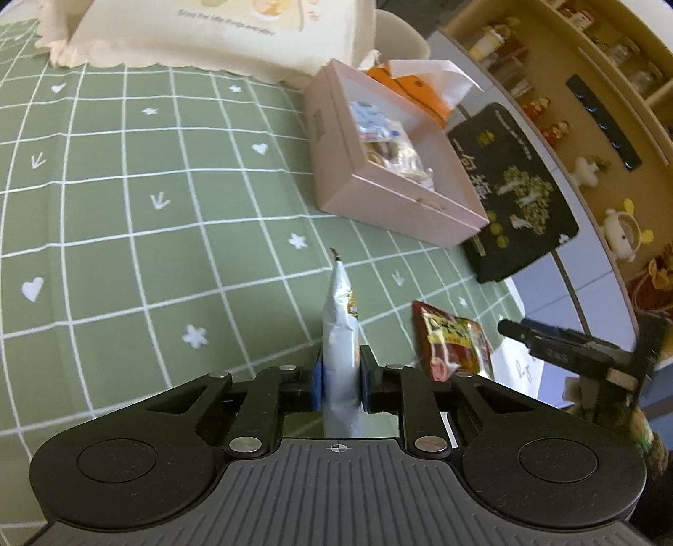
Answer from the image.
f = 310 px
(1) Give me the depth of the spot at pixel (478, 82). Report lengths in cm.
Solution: It's about 103.1 centimetres away.
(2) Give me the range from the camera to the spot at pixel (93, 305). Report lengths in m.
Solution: It's roughly 0.137 metres from the lens.
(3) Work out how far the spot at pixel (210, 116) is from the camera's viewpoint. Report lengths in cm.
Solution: 24.9 centimetres, roughly.
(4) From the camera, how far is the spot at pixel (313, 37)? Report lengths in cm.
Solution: The camera is 31.0 centimetres from the spot at pixel (313, 37).
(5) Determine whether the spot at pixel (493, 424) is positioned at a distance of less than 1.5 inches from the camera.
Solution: no
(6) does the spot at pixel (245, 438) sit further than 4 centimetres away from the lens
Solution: yes
